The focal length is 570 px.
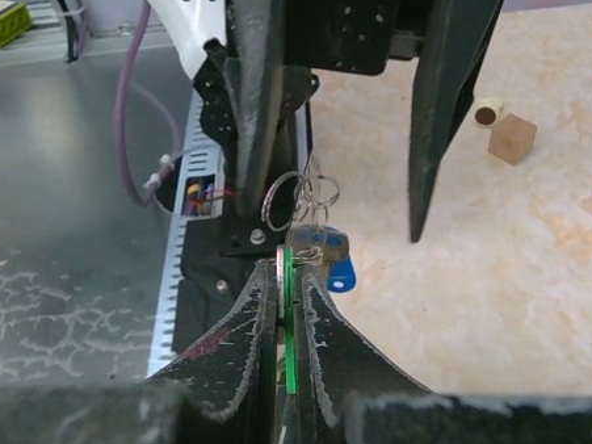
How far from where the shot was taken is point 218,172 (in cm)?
56.2

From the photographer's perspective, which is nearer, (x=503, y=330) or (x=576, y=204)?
(x=503, y=330)

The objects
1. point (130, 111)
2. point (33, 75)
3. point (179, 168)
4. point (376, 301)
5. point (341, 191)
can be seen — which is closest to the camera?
point (376, 301)

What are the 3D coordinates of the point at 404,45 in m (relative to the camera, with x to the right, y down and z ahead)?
(0.040, -0.065, 0.206)

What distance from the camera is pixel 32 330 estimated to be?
18.20 inches

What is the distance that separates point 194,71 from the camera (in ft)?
1.452

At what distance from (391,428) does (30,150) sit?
0.661m

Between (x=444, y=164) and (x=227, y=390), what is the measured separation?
491 mm

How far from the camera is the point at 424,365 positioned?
409 millimetres

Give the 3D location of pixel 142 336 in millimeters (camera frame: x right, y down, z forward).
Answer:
(-119, 89, 446)

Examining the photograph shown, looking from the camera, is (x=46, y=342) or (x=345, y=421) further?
(x=46, y=342)

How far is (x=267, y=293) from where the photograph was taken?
0.120m

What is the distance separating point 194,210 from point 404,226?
7.58 inches

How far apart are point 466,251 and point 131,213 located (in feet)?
1.003

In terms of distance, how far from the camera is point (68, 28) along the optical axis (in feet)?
2.385

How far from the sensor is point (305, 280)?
0.128 meters

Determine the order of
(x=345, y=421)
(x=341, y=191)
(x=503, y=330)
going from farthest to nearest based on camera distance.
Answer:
(x=341, y=191) → (x=503, y=330) → (x=345, y=421)

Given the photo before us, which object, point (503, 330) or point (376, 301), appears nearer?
point (503, 330)

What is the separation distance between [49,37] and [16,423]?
85.3 cm

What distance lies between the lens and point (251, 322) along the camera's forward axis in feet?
0.338

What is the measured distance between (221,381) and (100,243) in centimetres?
47.0

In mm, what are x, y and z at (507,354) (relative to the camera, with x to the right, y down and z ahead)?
(151, 94, 407)

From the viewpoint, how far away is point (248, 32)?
15.7 cm
